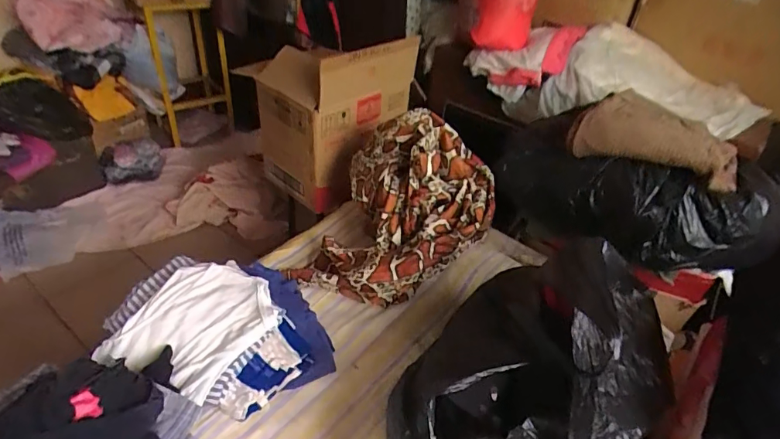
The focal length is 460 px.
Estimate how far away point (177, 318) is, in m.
0.760
